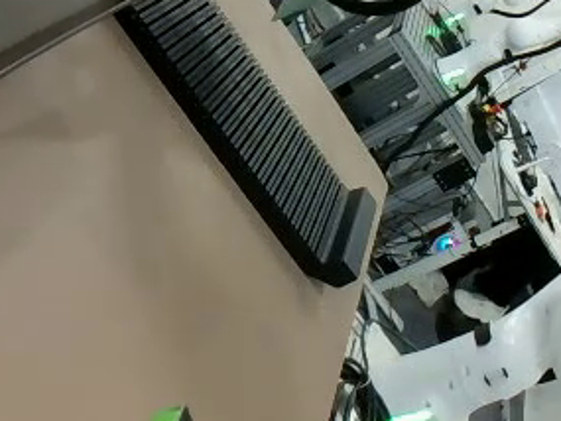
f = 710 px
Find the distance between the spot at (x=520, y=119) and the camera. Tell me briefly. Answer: About 2.6 metres.
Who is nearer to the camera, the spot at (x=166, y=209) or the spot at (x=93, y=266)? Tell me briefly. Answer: Should be the spot at (x=93, y=266).
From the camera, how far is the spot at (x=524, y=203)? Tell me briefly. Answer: 2.5 metres from the camera.
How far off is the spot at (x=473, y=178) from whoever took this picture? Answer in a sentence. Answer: It's about 2.6 metres away.
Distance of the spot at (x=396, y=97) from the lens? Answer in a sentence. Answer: It's roughly 2.7 metres from the lens.
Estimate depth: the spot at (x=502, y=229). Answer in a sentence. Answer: The depth is 2.7 metres.
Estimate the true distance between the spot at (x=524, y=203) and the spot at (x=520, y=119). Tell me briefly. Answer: ~0.3 metres
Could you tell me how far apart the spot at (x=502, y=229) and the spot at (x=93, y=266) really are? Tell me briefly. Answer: Best guess: 2.4 metres.
